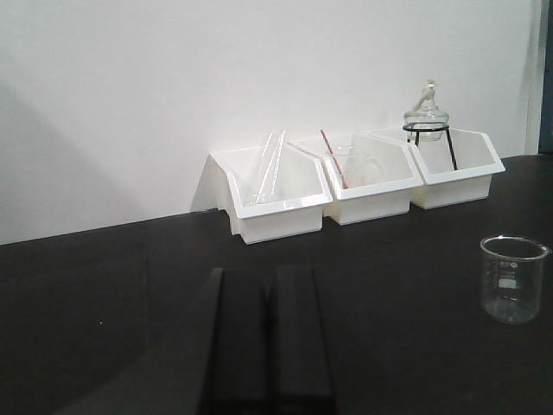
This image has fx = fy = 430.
Would you say the surface at <34, 364> or the surface at <295, 124> is farther from the camera? Return JSON.
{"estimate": "surface at <295, 124>"}

In terms of distance from the camera, by what margin does the surface at <127, 135> exceed the surface at <86, 284> in inches? Return JSON.
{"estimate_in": 7.4}

Which is nearest the camera out of the surface at <341, 129> and the surface at <142, 117>? Return JSON.
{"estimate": "surface at <142, 117>"}

Estimate depth: the surface at <56, 149>. In inches, please. Return JSON.
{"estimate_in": 29.2}

